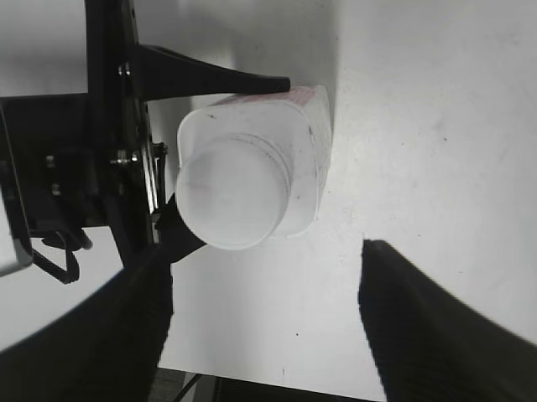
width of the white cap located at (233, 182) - 3.9 centimetres.
